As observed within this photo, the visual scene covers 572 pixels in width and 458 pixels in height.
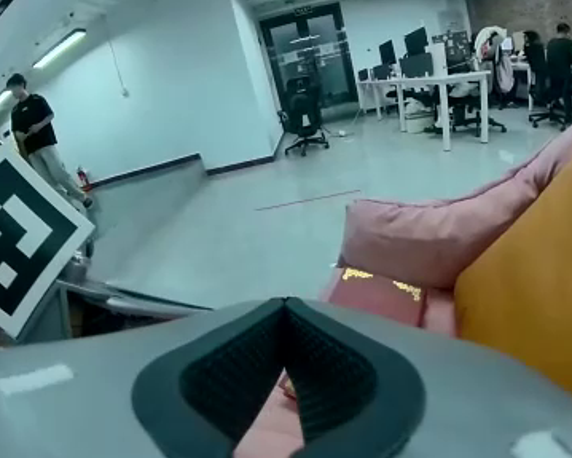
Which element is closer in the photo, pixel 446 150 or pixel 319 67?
pixel 446 150

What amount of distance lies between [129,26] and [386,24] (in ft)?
15.12

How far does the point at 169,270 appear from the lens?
158.1cm

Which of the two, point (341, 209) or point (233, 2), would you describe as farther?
point (233, 2)

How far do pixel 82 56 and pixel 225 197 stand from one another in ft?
11.40

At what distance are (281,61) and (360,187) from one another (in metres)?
3.78

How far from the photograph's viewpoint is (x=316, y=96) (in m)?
2.65

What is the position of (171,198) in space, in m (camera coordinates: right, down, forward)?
(-1.247, -0.299, 2.461)

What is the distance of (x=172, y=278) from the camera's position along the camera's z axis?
4.914ft

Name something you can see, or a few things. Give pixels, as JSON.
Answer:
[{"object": "person", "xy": [32, 138]}]

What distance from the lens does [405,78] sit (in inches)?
90.01

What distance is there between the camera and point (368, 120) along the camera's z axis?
407.6cm

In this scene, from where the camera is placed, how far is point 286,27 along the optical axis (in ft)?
12.18

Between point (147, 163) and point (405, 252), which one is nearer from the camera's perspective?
point (405, 252)

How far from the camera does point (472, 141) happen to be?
6.954ft

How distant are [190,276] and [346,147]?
246.0 centimetres

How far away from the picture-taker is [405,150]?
7.759 ft

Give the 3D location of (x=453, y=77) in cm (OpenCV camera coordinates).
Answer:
(156.2, -133.3, 164.4)
